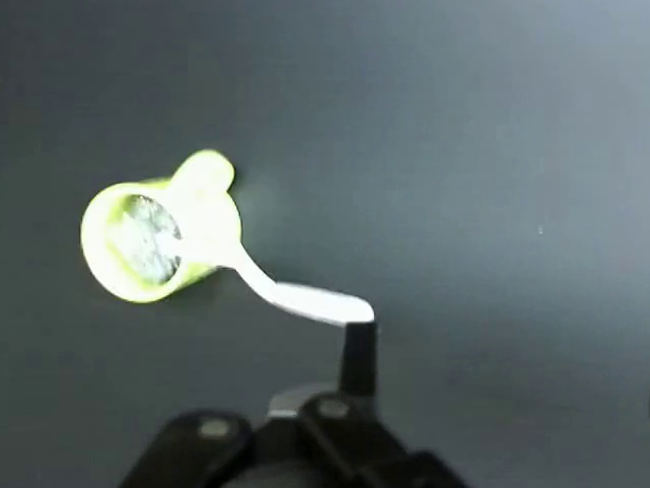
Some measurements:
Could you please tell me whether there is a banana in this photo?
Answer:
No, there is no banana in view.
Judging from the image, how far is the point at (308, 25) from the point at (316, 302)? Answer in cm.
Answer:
approximately 25.4cm
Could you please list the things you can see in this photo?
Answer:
A yellow-green cup-like container, a white-handled utensil, a black gripper
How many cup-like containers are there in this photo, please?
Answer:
Just one
